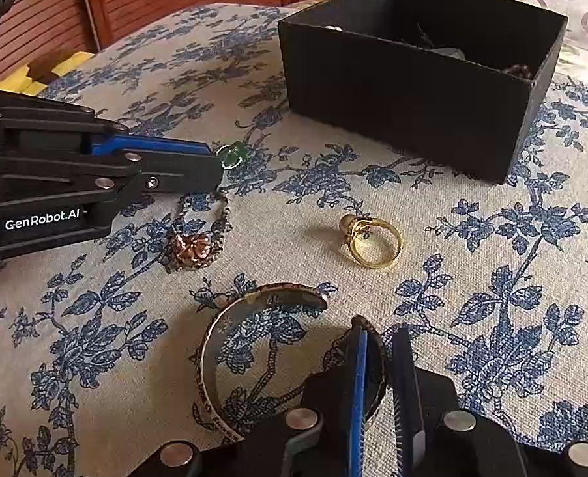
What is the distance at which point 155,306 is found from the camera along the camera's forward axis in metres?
0.15

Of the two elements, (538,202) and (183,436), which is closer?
(183,436)

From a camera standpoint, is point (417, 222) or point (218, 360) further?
point (417, 222)

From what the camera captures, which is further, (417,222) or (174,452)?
(417,222)

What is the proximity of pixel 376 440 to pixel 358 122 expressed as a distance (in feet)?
0.49

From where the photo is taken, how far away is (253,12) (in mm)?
368

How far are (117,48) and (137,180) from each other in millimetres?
317

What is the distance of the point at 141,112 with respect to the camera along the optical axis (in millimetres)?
255

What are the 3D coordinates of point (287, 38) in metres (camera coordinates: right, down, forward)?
(-0.007, -0.101, 0.187)

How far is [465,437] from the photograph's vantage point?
6.8cm

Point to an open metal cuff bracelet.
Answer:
(225, 358)

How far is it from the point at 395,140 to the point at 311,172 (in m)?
0.04

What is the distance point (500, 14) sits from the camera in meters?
0.21

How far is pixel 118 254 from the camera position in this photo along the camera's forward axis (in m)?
0.17

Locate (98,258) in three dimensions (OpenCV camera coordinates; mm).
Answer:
(-93, 9, 173)

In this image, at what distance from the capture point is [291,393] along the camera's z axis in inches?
4.80

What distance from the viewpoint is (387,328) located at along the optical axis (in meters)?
0.13

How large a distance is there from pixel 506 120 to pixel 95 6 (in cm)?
94.5
